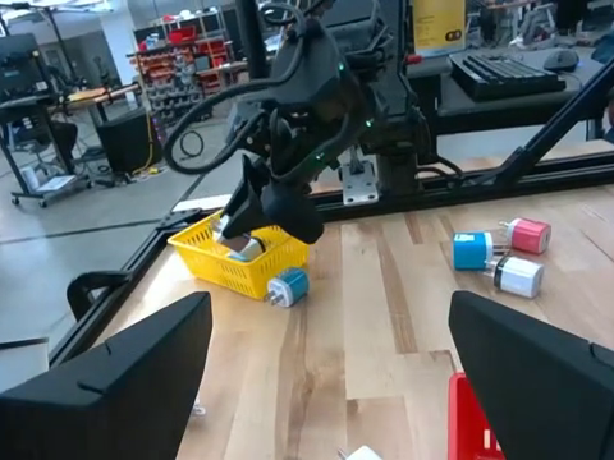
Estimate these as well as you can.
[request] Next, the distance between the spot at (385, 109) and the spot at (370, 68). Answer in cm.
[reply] 13.3
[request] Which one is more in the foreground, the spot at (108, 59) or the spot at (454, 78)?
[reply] spot at (454, 78)
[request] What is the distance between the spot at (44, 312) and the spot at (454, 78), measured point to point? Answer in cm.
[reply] 235.2
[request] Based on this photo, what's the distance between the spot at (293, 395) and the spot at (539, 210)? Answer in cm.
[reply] 38.8
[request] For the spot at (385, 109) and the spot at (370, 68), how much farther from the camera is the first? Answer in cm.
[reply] 12.8
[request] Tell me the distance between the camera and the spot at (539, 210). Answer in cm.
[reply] 51.9
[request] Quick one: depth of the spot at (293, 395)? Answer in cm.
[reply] 32.7
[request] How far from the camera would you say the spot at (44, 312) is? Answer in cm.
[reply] 224.0
